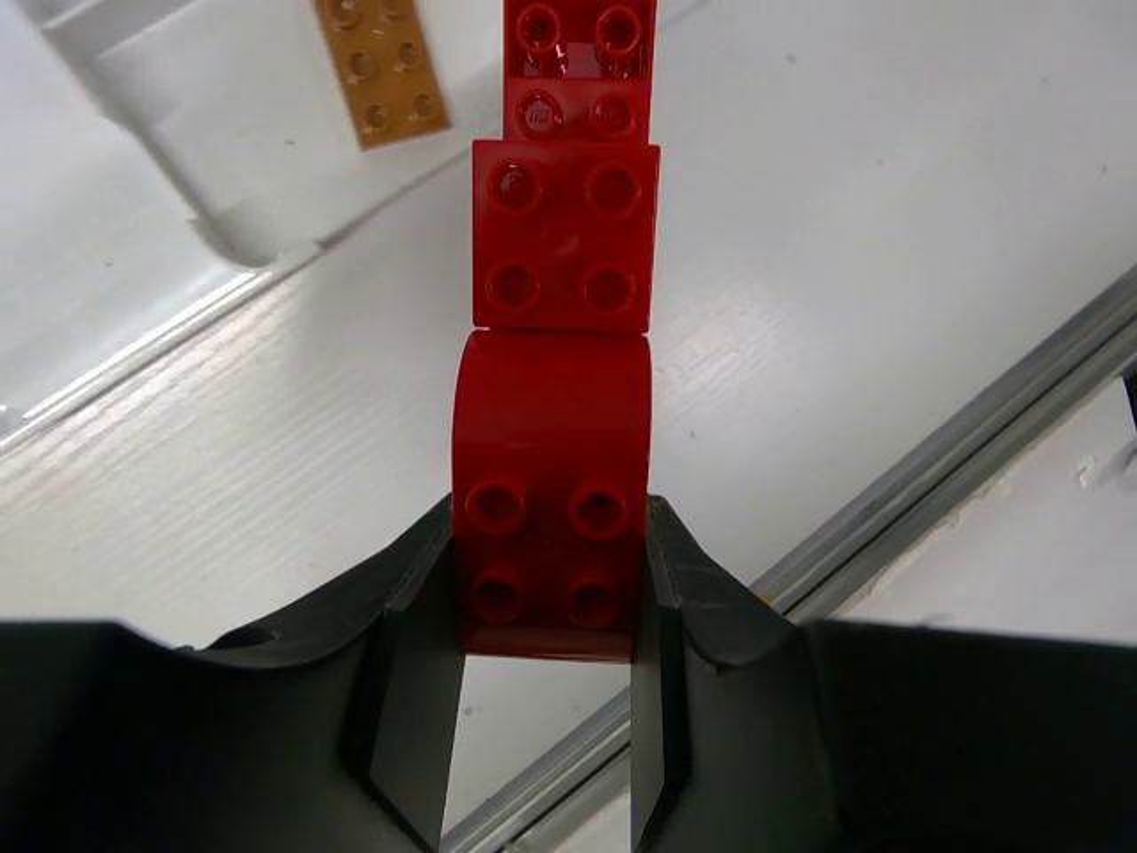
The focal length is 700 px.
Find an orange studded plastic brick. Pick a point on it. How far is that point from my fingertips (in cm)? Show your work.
Where the fingertips would meet: pixel (540, 511), depth ~ 14.9 cm
Orange studded plastic brick: pixel (377, 45), depth ~ 22.5 cm
Forward = object depth - fingertip depth = 22.5 - 14.9 = 7.6 cm
Right of the fingertips ~ -5.6 cm
Down from the fingertips ~ -14.3 cm
Straight-line distance = sqrt(forward**2 + right**2 + down**2) = sqrt(7.6**2 + (-5.6)**2 + (-14.3)**2) = 17.1 cm
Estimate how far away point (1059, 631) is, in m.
0.42
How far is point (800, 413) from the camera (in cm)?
32.9
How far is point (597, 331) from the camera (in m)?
0.12
